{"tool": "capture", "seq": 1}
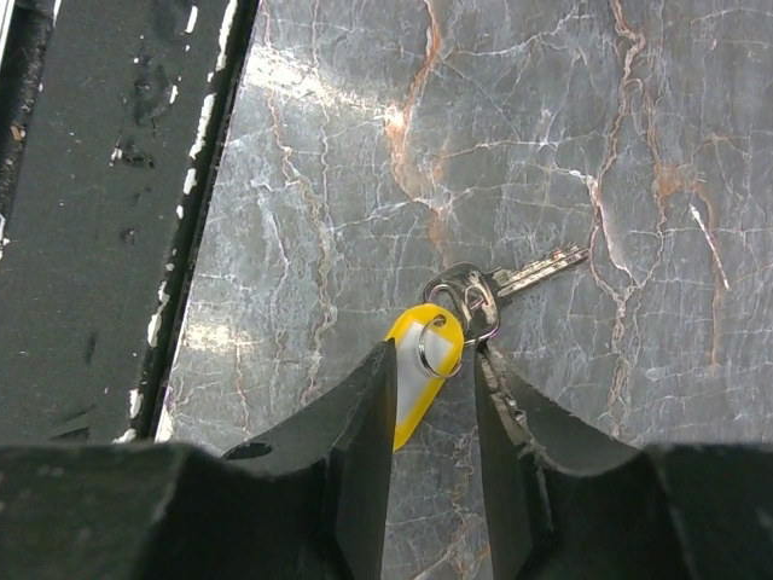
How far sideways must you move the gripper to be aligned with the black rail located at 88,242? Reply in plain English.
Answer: 8.9 cm to the left, roughly.
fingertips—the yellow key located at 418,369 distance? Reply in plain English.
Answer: The gap is 0.7 cm.
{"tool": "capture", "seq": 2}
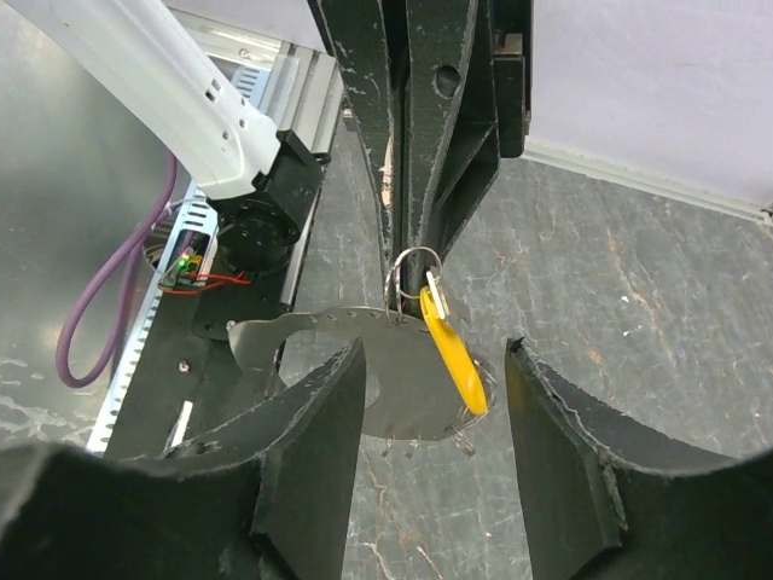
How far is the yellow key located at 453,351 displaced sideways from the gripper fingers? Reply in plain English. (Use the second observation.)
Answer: About 0.6 cm to the right, I think.
